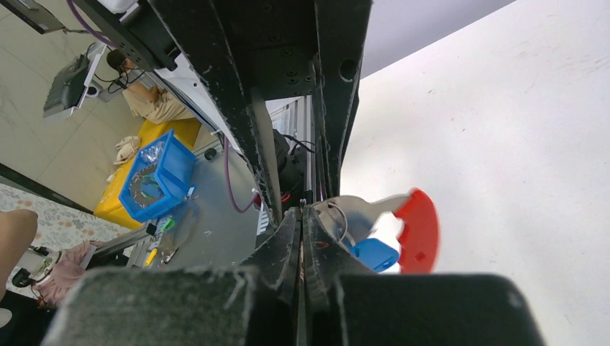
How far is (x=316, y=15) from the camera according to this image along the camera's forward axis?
116mm

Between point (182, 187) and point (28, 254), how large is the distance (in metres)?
0.45

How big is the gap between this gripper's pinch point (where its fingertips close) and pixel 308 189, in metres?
0.48

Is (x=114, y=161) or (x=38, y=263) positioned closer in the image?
(x=38, y=263)

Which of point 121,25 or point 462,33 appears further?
point 462,33

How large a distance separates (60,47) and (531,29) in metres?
3.25

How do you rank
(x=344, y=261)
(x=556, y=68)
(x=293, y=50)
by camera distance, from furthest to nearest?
(x=556, y=68) → (x=293, y=50) → (x=344, y=261)

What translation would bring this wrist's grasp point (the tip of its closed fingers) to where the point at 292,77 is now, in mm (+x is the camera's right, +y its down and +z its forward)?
(-5, -67, 7)

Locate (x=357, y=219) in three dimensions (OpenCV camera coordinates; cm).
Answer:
(2.8, 2.3, 16.6)

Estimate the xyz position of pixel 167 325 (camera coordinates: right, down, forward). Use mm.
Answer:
(-13, 14, 30)

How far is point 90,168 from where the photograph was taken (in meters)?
2.57

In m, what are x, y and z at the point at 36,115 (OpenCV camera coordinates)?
(-2.029, -0.451, 2.318)

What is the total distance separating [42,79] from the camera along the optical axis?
239.8cm

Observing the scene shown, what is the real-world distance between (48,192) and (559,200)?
2.91m

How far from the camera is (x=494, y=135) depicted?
1.564ft

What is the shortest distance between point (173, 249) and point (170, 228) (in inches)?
3.28

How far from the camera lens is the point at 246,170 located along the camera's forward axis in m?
0.80

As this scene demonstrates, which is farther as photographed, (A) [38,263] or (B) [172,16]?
(A) [38,263]

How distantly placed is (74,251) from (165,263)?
1.299ft

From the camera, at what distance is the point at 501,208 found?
40.5 cm

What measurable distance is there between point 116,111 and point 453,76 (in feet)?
10.13

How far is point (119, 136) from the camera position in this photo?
284.1cm

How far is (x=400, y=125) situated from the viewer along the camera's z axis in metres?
0.60

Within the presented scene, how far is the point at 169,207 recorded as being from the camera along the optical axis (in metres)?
0.86

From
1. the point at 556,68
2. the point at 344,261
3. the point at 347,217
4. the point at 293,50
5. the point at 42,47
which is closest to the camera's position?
the point at 344,261

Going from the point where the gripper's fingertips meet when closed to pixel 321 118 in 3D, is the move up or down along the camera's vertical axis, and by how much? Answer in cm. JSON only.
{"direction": "up", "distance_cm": 4.4}

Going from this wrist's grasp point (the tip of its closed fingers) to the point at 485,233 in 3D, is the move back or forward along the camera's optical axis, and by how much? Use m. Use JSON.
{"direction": "forward", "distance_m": 0.248}
